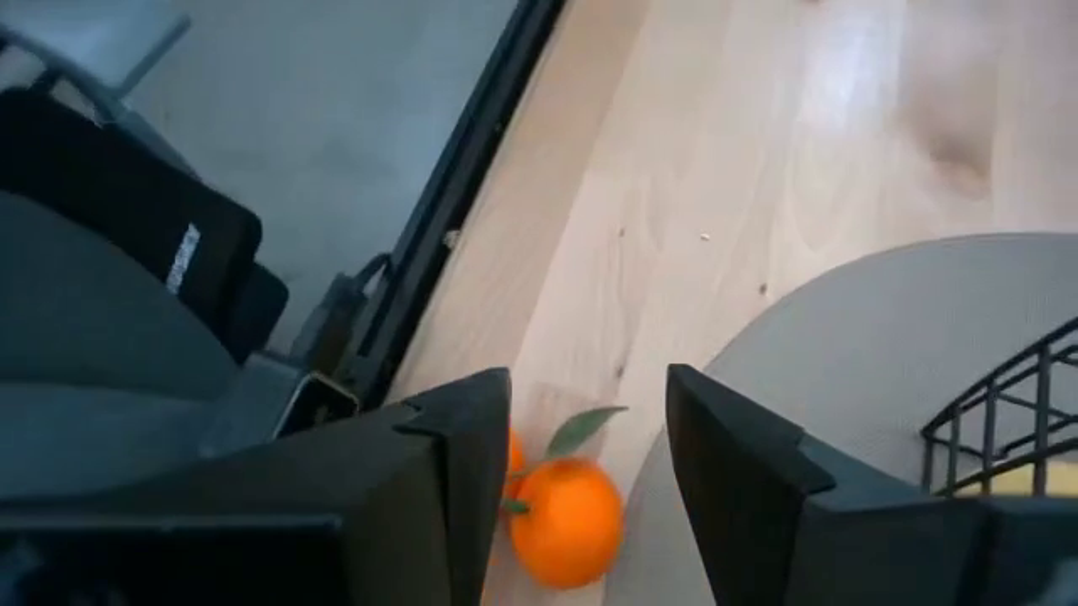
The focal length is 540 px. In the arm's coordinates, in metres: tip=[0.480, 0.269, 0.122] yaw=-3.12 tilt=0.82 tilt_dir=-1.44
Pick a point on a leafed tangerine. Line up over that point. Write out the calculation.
Leafed tangerine: at (565, 517)
Going straight down, the gripper lands at: (598, 463)
Gap right in the image: about -0.011 m
Gap up in the image: about -0.018 m
Image right, in the arm's axes = (cos(yaw), sin(yaw)) = (cos(-3.12), sin(-3.12)) = (-1.000, -0.022)
Image up, in the arm's axes = (-sin(yaw), cos(yaw)) = (0.022, -1.000)
Move = gap right * image right + gap up * image up = -0.011 * (-1.000, -0.022) + (-0.018) * (0.022, -1.000) = (0.011, 0.018) m
Goal = tip + move = (0.480, 0.269) + (0.011, 0.018) = (0.491, 0.287) m
Distance to move = sqrt(0.011^2 + 0.018^2) = 0.021 m
Lined up already (within 0.02 m)? 0.021 >= 0.02, so no
